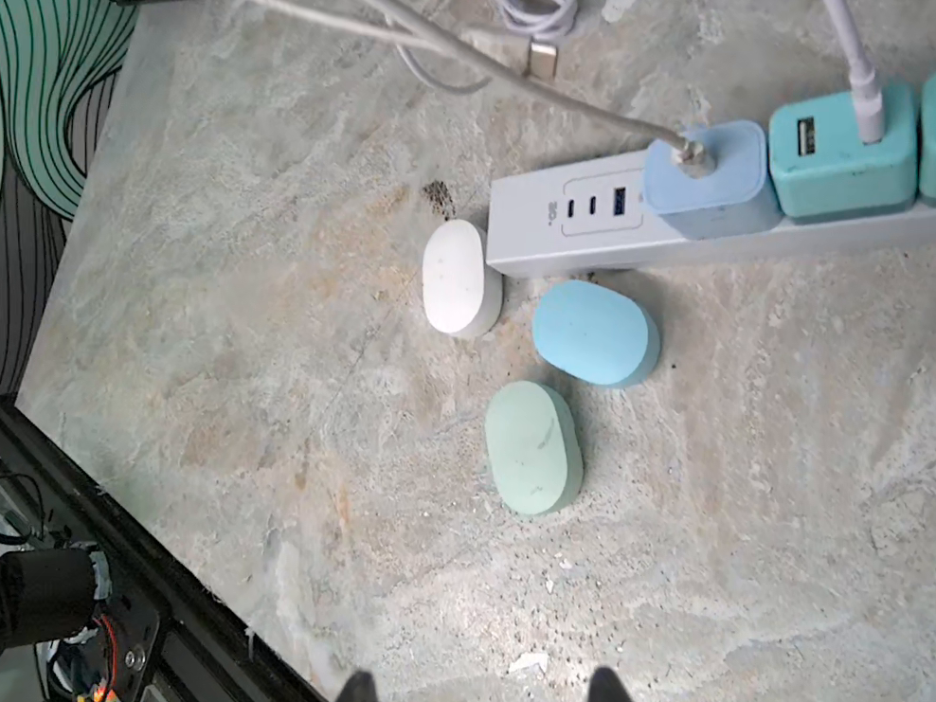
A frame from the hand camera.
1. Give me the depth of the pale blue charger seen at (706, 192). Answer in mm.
about 225 mm
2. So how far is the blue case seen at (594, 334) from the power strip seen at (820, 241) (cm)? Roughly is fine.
about 10 cm
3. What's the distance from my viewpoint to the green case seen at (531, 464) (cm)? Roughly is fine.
about 29 cm
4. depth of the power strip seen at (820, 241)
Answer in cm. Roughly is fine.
about 25 cm
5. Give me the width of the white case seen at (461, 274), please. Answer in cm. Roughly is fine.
about 4 cm
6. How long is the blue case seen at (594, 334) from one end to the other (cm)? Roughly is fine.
about 6 cm
